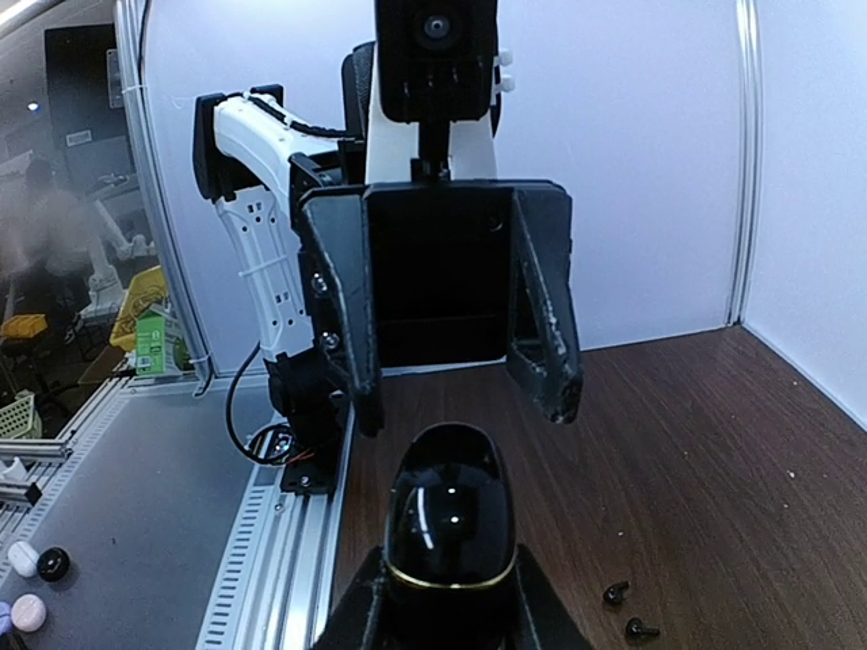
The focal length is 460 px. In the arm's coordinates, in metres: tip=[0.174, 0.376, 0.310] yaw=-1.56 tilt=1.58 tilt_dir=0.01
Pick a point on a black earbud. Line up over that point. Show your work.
Black earbud: pixel (612, 596)
Going straight down, the gripper lands at: (447, 568)
Offset right in the picture ≈ 0.124 m
Offset up in the picture ≈ 0.152 m (measured parallel to the ground, though from here the point appears below the landing spot)
Picture right, in the arm's axes = (cos(yaw), sin(yaw)) = (cos(-1.56), sin(-1.56)) = (0.011, -1.000)
Picture up, in the arm's axes = (-sin(yaw), cos(yaw)) = (1.000, 0.011)
Move = offset right × picture right + offset up × picture up = 0.124 × (0.011, -1.000) + 0.152 × (1.000, 0.011) = (0.153, -0.122) m
Target = tip + move = (0.174, 0.376) + (0.153, -0.122) = (0.327, 0.254) m
Length of the move = √(0.153² + (-0.122)²) = 0.196 m
Lined up before the move (within 0.02 m)? 0.196 ≥ 0.02, so no
